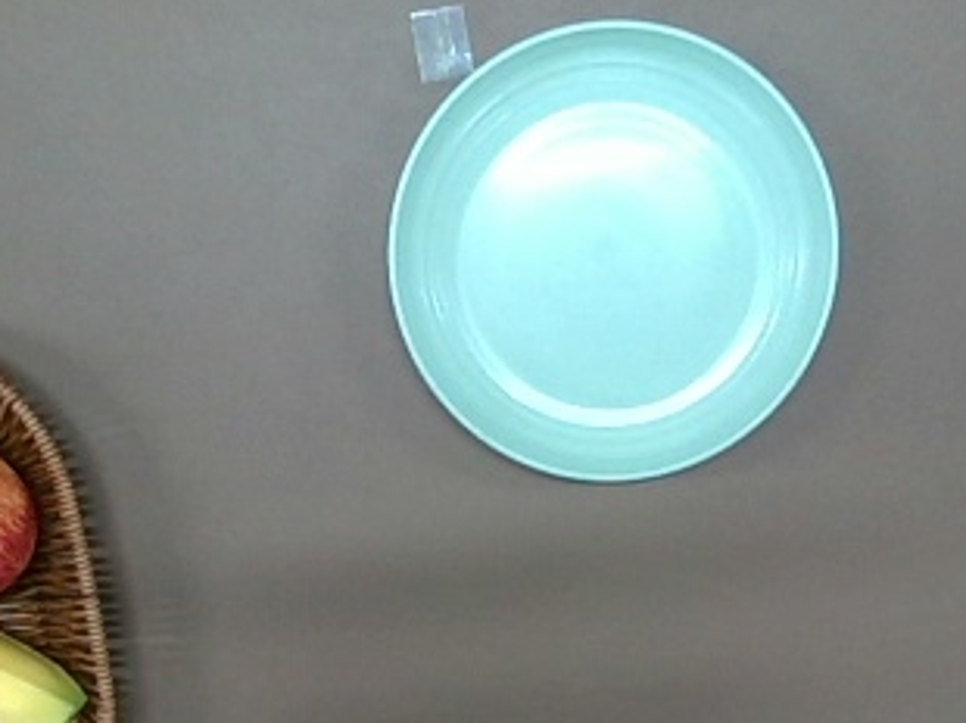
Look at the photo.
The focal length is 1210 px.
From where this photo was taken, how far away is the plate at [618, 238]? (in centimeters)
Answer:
Roughly 54.6 cm.
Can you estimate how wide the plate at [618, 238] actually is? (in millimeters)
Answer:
Around 199 mm, I'd say.
